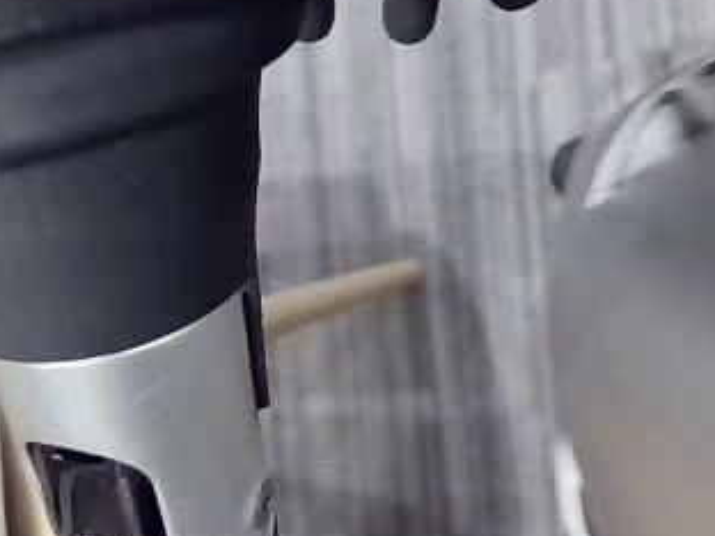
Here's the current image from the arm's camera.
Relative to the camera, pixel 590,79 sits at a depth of 593 mm.
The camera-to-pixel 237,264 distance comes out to 60 mm.
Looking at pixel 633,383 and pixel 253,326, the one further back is pixel 633,383.
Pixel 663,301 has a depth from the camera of 154 mm.
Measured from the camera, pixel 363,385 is 693 mm away.
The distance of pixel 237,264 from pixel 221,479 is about 20 mm.
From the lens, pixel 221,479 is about 65 mm away.
